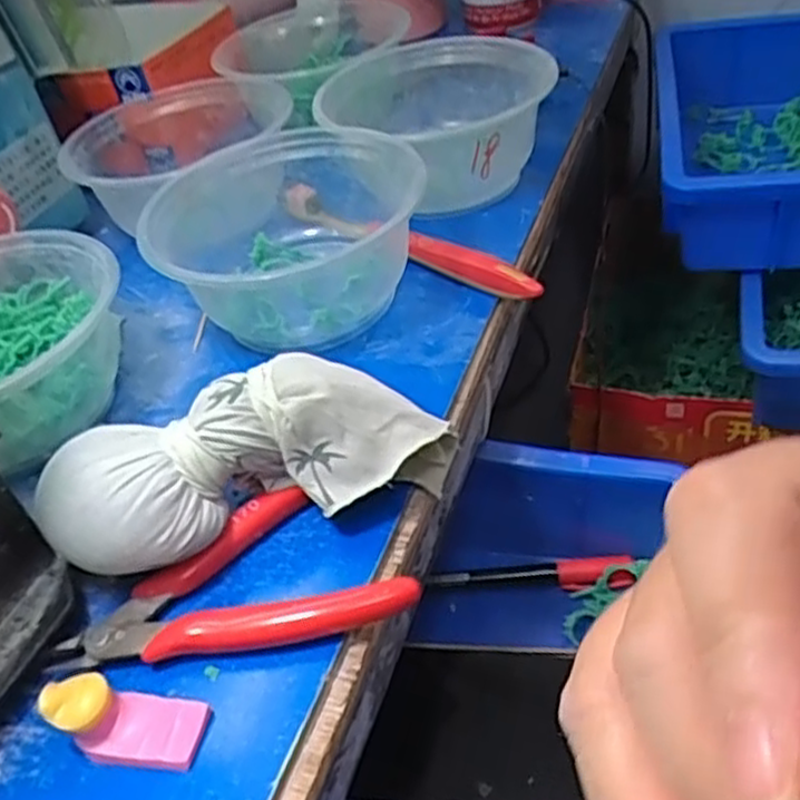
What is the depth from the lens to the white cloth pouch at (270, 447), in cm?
30.2
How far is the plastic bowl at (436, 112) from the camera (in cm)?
47.9
